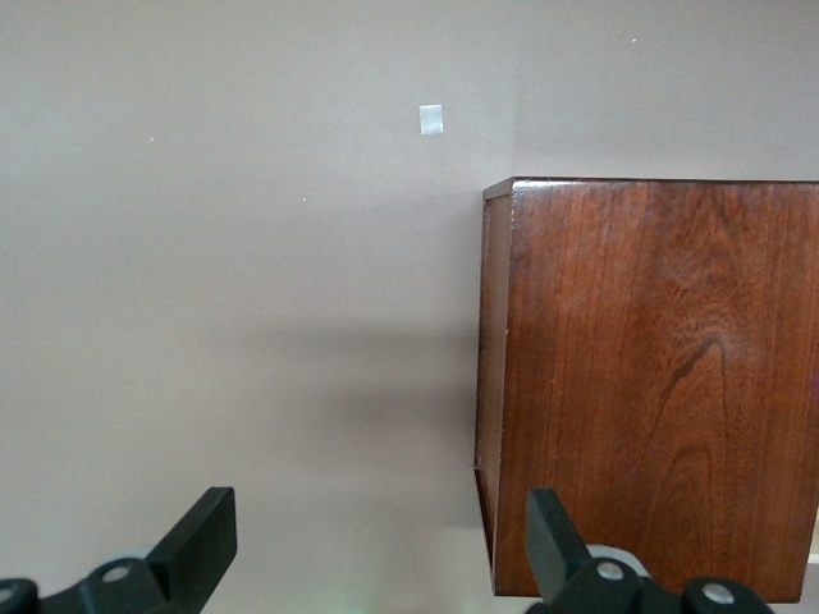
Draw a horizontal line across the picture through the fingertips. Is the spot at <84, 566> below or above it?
The spot at <84, 566> appears below the fingertips in the picture.
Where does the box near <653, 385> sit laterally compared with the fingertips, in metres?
About 0.192 metres right, I think.
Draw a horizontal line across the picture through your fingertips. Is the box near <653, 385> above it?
Yes.
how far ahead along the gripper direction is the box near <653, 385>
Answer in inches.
The box near <653, 385> is 8.3 inches ahead.
